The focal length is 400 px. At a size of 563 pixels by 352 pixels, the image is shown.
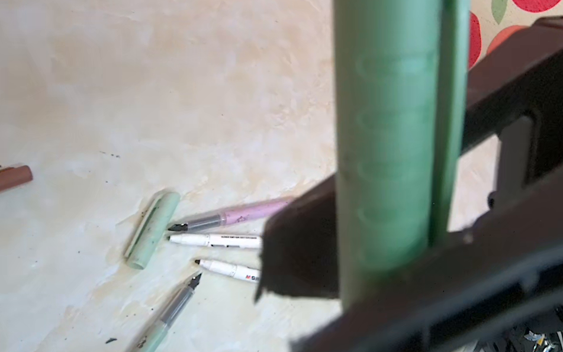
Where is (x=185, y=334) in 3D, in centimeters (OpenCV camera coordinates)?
(-6.5, 10.7, 34.5)

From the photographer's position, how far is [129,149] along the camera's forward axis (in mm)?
371

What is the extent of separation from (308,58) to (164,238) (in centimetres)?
25.9

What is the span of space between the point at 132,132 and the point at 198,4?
6.34 inches

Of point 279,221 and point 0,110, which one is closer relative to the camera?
point 279,221

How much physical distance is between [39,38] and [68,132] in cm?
8.1

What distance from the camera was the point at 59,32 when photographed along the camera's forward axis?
0.377m

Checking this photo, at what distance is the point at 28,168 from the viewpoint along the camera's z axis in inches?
12.95

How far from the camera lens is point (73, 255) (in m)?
0.332

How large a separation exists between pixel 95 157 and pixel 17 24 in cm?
11.9

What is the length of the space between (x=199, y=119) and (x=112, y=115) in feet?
0.230

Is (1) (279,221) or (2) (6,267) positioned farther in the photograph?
(2) (6,267)

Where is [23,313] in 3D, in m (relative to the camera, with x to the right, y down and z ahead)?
(-0.154, 0.076, 0.311)

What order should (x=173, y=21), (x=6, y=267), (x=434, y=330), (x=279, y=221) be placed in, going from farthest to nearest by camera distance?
(x=173, y=21), (x=6, y=267), (x=279, y=221), (x=434, y=330)

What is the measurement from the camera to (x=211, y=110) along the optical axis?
41.4 centimetres

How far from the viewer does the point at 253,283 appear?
0.377 meters

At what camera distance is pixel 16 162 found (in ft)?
1.101

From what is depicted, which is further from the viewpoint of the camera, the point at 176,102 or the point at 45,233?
the point at 176,102

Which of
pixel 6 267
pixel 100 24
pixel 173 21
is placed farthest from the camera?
pixel 173 21

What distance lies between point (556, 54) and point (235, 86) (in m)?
0.383

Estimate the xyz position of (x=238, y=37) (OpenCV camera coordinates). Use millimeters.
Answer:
(-46, -148, 460)

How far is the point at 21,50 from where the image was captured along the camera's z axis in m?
0.361

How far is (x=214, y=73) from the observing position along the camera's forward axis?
430 millimetres
